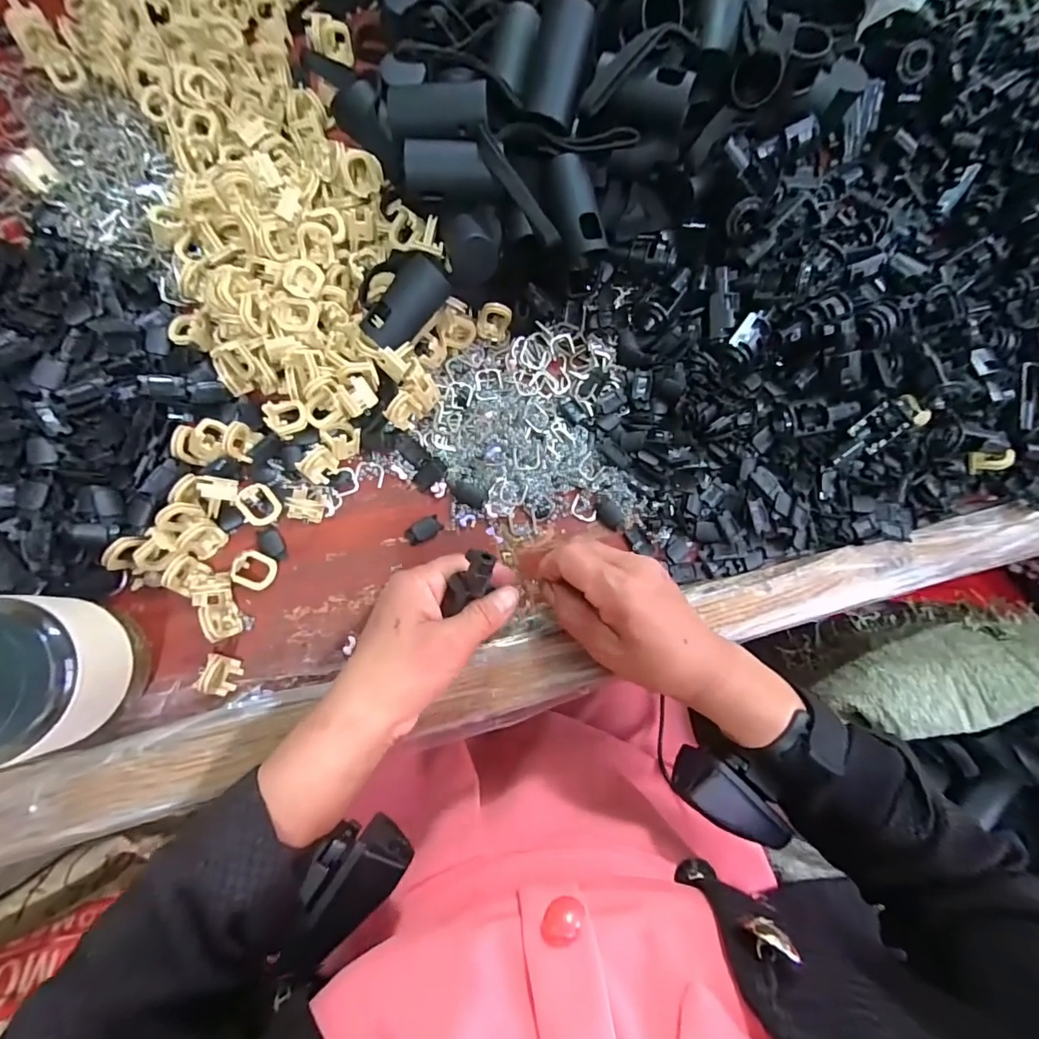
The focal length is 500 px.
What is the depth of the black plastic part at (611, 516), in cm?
35.7
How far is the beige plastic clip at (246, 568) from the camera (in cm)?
31.2
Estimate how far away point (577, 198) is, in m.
0.312
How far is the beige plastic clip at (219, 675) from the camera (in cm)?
29.4
